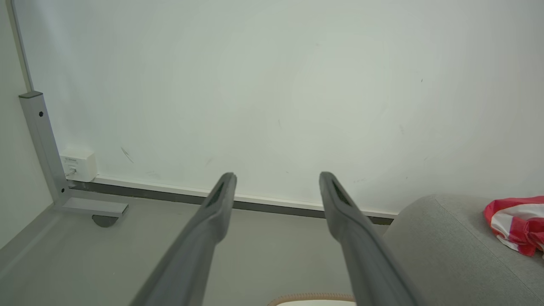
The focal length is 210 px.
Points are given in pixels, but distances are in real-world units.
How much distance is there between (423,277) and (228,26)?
0.81m

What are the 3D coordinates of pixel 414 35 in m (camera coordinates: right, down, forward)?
(0.398, -0.355, 0.561)

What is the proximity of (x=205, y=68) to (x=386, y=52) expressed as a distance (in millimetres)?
511

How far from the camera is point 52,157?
510 mm

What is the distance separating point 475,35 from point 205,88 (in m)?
0.80

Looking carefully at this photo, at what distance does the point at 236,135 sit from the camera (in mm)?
670

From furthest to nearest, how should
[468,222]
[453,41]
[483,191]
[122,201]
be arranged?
[483,191], [122,201], [453,41], [468,222]

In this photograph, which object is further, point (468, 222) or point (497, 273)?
point (468, 222)

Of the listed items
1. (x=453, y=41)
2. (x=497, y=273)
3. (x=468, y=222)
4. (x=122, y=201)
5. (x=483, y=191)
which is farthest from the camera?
(x=483, y=191)

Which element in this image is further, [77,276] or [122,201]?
[122,201]

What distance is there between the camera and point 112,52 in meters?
0.53

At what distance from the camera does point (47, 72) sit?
21.09 inches

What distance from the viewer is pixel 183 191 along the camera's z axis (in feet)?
2.47

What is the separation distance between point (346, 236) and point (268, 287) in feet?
1.99

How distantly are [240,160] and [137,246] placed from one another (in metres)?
0.40

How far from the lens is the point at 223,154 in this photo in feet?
2.30

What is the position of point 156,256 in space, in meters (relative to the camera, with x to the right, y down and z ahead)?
(-0.333, 0.270, 0.584)

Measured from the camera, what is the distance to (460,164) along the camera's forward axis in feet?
2.61

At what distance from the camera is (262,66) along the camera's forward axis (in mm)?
575

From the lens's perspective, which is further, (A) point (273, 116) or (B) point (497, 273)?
(A) point (273, 116)

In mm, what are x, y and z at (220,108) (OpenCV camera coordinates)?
(-157, -162, 625)

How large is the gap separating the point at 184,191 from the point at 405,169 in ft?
2.74

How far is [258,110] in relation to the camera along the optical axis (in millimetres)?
636
